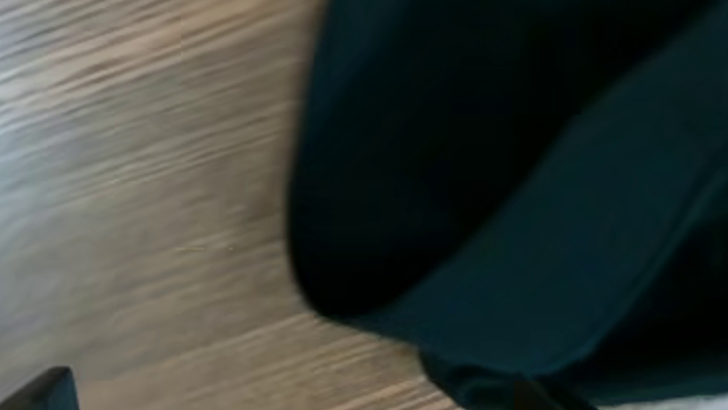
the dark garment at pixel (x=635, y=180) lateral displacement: right 9.2 cm
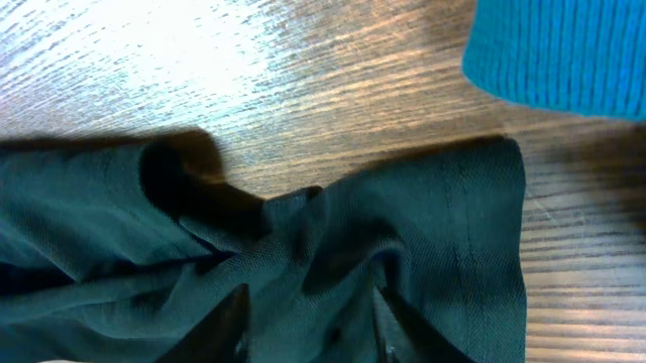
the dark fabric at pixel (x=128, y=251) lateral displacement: left 8.2 cm
